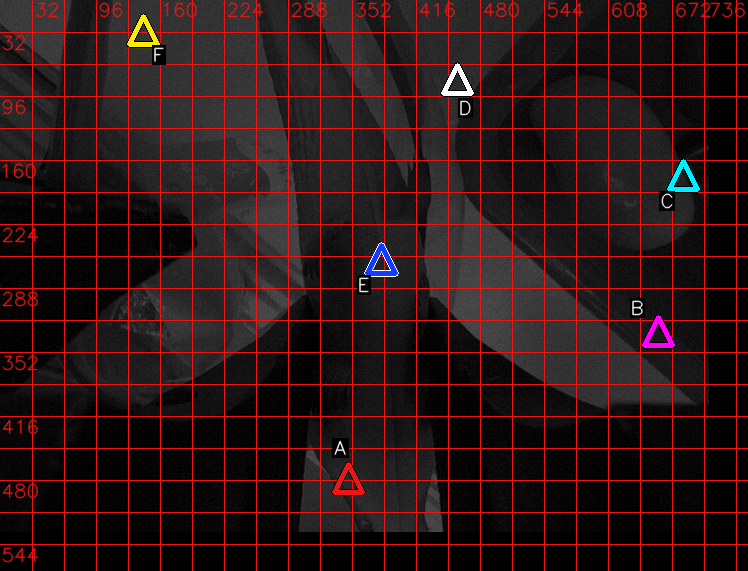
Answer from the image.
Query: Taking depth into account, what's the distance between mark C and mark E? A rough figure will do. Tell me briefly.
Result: Best guess: 25 cm.
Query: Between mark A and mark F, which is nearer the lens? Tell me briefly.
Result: Mark A is nearer.
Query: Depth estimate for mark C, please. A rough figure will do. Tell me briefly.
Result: It's 28 cm away.
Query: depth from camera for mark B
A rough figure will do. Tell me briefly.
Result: About 24 cm from the camera.
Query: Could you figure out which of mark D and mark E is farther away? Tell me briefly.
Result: The farther one is mark D.
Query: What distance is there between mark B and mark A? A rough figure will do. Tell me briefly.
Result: My estimate is 19 cm.
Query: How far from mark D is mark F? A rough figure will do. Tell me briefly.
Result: My estimate is 25 cm.
